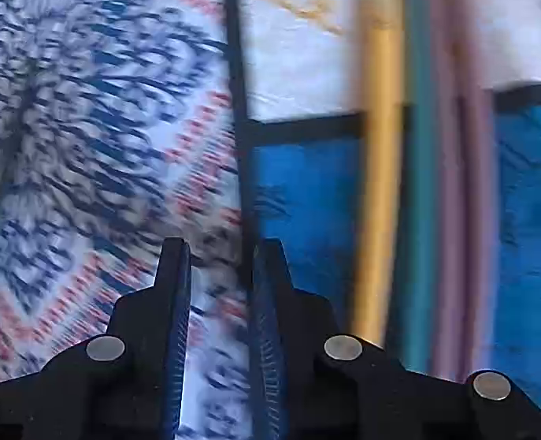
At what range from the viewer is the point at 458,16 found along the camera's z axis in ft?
0.40

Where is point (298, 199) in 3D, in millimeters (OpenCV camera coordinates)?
(8, -5, 131)

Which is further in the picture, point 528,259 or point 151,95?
point 151,95

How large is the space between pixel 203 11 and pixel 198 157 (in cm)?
4.6

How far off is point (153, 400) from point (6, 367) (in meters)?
0.11

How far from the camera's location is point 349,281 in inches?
4.99

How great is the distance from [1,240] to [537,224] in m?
0.17

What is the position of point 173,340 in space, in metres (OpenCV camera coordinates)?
(-0.017, 0.023, 0.087)

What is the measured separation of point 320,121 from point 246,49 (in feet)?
0.10

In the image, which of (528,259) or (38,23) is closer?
(528,259)

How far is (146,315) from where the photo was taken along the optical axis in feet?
0.30

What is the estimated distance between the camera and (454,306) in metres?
0.12

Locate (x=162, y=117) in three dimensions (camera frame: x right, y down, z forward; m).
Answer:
(-0.032, -0.030, 0.139)

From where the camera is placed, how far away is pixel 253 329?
0.13 metres

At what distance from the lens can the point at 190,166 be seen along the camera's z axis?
0.449ft

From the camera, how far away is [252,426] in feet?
0.42

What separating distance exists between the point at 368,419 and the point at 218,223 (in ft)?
0.26

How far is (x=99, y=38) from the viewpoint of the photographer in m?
0.15

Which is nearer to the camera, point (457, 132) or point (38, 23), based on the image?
point (457, 132)

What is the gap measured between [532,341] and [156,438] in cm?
9.7

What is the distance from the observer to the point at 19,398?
2.67 inches
